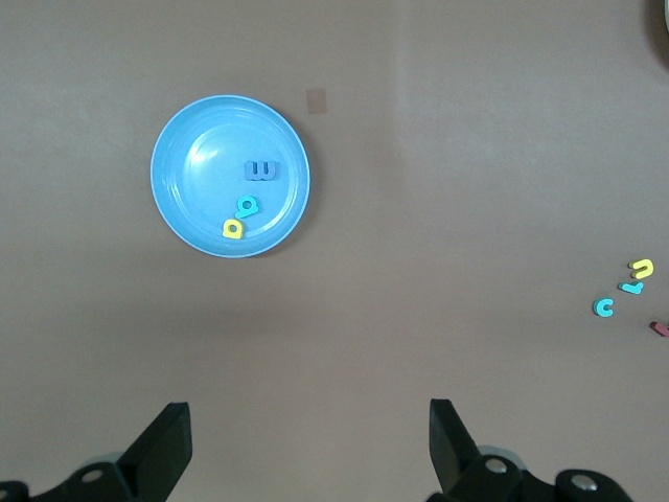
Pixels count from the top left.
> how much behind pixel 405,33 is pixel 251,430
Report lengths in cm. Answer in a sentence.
I'd say 9.7 centimeters.
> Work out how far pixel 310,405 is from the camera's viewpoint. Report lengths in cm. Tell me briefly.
About 57.4 centimeters.
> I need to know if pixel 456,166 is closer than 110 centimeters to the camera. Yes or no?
yes
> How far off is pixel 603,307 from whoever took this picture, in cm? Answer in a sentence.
It's 53.6 centimeters away.
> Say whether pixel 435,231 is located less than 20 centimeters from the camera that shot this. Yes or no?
no
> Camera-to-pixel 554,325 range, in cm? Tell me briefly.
Maybe 54.6 centimeters.
